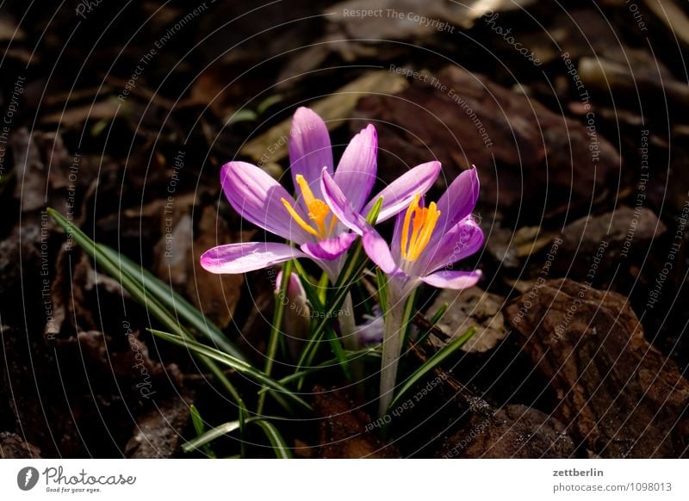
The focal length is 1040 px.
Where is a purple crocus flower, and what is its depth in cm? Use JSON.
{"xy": [417, 256], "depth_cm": 33.2}
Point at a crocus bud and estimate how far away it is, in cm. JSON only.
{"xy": [294, 313], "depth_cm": 36.8}
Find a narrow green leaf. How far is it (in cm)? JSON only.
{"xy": [139, 294], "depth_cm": 37.1}
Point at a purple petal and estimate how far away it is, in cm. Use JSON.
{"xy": [246, 256], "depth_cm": 33.4}
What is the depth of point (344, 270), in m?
0.345
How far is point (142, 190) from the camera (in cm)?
43.9
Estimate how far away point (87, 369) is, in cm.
37.8
